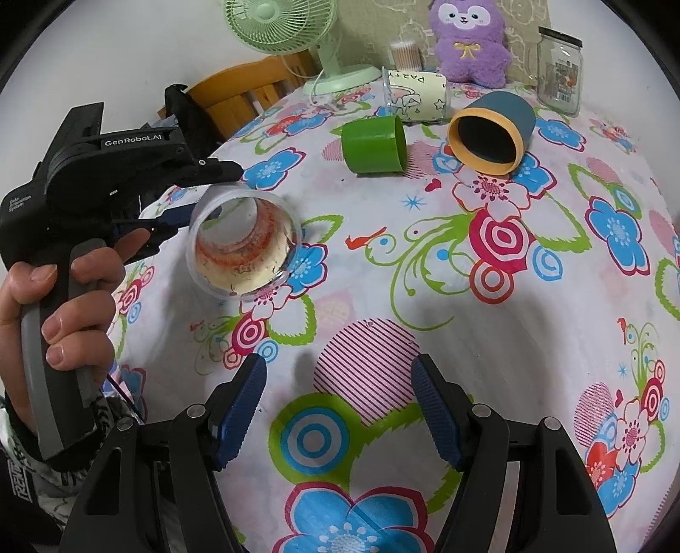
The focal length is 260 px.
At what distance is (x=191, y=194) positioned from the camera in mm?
329

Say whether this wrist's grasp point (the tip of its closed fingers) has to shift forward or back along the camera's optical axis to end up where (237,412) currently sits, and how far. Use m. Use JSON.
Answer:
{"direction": "back", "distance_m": 0.051}

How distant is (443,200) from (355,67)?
0.475 metres

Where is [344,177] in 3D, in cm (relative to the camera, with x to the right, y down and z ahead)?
(0.6, -10.7, 22.8)

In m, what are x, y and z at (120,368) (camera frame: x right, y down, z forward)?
(-0.231, 0.081, 0.197)

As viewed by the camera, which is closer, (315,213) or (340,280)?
(340,280)

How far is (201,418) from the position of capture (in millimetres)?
68

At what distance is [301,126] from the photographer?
33.0 centimetres

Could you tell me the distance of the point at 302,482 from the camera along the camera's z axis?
113 mm

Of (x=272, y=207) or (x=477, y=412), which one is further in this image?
(x=272, y=207)

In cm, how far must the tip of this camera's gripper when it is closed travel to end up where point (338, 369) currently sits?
1.4

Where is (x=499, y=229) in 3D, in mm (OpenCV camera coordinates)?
(112, -43, 154)

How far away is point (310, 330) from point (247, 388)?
7.3 centimetres

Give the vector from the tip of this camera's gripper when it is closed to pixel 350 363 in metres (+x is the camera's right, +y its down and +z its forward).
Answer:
(0.006, 0.003, 0.012)

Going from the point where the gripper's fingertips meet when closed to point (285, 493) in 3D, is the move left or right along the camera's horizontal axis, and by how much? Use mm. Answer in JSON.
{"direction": "left", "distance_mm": 30}

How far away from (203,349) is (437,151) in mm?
268

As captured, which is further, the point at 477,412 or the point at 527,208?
the point at 527,208

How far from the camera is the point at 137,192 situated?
0.115 m

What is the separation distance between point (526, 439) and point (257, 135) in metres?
0.484

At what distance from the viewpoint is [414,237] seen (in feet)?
0.560

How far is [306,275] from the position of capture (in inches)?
7.15

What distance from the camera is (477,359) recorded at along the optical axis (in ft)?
0.396

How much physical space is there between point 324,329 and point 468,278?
0.304 feet

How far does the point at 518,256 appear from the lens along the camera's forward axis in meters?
0.140

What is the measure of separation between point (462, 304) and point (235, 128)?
1029 millimetres

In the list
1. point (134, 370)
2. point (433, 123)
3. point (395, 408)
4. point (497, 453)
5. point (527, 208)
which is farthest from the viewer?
point (433, 123)

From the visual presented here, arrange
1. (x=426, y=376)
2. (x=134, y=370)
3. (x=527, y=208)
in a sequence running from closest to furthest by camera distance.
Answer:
(x=426, y=376)
(x=527, y=208)
(x=134, y=370)
